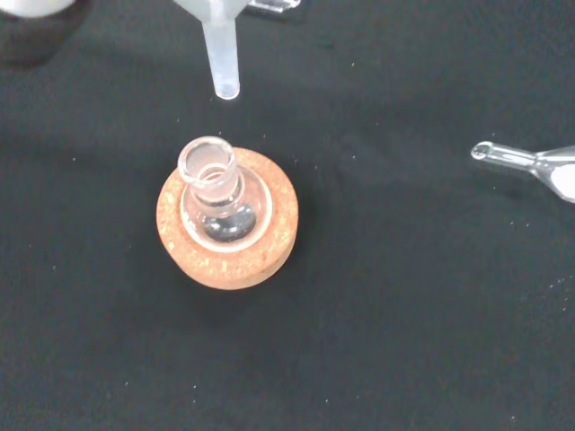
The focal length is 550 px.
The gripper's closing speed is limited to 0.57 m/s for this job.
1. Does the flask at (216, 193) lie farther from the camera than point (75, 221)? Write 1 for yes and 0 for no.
0
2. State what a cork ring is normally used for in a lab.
Holding round-bottomed flasks upright
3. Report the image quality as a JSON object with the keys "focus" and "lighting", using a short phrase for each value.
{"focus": "slightly soft", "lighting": "fairly even, with soft shadows"}
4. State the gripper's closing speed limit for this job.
0.57 m/s
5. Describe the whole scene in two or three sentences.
A small round-bottomed glass vessel sits in a cork ring on a dark surface flecked with pale specks. A translucent white tapered tube, like a funnel stem, points down from the top edge, and a clear glass piece with a narrow tube enters from the right. Parts of a white object and another clear piece are cut off along the top edge.
